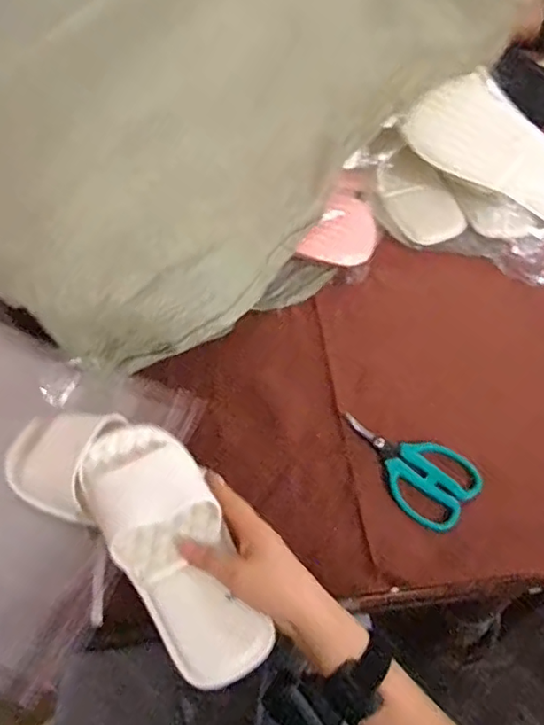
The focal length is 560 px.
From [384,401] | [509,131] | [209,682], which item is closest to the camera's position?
[209,682]

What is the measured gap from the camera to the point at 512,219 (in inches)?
30.11

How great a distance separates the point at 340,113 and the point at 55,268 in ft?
1.310

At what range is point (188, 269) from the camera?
607 millimetres

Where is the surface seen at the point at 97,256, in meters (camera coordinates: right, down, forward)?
(-0.180, -0.109, 0.577)

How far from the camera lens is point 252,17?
647 millimetres

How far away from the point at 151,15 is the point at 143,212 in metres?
0.228

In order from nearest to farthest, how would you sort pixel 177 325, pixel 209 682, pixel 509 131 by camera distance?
pixel 209 682 < pixel 177 325 < pixel 509 131

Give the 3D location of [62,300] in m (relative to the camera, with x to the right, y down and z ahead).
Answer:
(-0.210, -0.063, 0.563)

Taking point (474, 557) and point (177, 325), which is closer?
point (474, 557)

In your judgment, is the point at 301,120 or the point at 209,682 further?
the point at 301,120

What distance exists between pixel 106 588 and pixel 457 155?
0.666 m

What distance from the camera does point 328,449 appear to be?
23.08 inches

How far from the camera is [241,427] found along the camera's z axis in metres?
0.604

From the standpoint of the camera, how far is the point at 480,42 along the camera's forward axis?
73.4 cm

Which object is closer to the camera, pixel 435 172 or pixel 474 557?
pixel 474 557

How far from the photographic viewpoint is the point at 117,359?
0.626 m

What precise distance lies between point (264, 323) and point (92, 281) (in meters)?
0.209

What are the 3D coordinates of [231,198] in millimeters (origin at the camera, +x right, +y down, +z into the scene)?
(-48, -194, 664)

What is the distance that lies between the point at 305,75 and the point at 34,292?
411mm

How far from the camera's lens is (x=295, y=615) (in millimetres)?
432

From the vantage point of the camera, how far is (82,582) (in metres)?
0.502

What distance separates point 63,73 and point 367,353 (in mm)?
469
